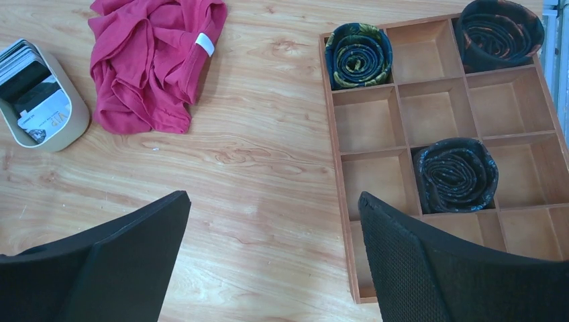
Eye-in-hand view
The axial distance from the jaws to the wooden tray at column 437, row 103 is 23 cm.
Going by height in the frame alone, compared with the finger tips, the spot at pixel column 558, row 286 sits lower.
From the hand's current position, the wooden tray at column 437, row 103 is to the right.
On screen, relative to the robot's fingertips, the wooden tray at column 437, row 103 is higher.
